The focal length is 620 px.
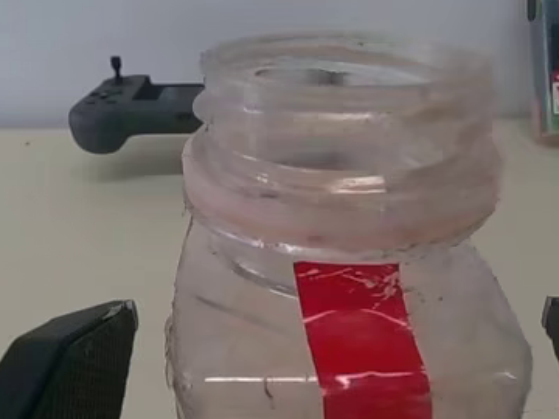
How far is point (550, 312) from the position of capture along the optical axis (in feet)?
0.325

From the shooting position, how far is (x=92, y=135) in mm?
431

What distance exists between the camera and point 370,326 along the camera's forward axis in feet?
0.266

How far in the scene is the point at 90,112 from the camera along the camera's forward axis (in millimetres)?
433

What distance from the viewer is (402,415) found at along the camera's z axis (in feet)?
0.243

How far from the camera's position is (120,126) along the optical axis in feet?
1.428

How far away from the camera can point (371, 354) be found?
0.252 ft

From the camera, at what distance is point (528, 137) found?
21.48 inches

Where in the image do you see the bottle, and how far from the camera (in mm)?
[348,402], 73 mm
